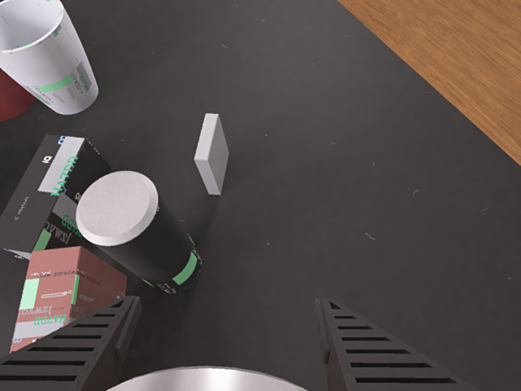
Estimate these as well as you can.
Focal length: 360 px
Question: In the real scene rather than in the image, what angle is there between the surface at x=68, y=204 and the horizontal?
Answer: about 90°

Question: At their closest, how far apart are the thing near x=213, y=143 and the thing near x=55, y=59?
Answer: about 17.1 centimeters

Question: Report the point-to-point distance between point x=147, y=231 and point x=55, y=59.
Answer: about 26.1 centimeters

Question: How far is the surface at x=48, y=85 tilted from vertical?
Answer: about 8°

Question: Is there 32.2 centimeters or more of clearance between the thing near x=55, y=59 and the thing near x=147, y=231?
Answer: no

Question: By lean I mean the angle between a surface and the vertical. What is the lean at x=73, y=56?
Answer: about 7°

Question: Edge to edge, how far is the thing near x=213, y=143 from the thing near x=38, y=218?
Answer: about 11.7 centimeters

